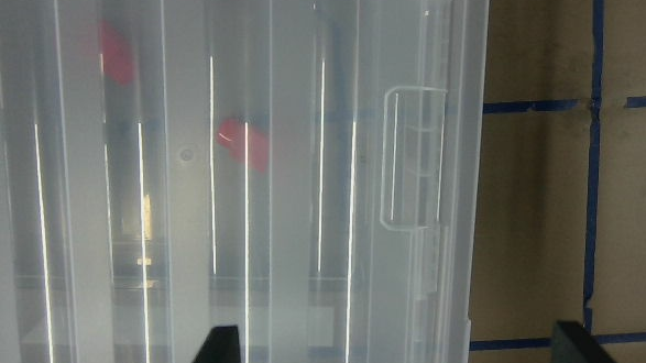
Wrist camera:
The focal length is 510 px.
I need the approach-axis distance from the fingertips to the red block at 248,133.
~0.152 m
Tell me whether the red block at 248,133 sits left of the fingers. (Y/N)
Y
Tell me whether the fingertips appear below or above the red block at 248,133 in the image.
below
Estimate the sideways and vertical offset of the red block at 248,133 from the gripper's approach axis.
0.077 m left, then 0.055 m up
